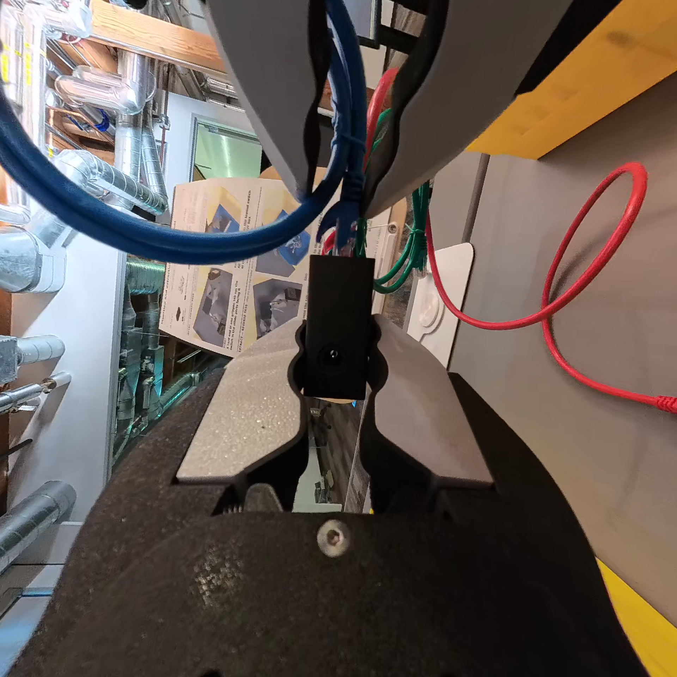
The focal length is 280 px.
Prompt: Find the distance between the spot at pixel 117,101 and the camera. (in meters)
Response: approximately 2.415 m

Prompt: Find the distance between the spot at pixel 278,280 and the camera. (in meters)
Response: approximately 0.442 m

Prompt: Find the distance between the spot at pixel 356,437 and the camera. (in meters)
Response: approximately 3.224 m

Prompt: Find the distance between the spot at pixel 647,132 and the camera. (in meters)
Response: approximately 0.234 m

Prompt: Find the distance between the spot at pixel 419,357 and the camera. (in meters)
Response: approximately 0.101 m

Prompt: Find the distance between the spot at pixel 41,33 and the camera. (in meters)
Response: approximately 1.906 m

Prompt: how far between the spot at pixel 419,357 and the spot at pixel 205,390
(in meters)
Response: approximately 0.071 m

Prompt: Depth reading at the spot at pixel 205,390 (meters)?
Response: approximately 0.084 m

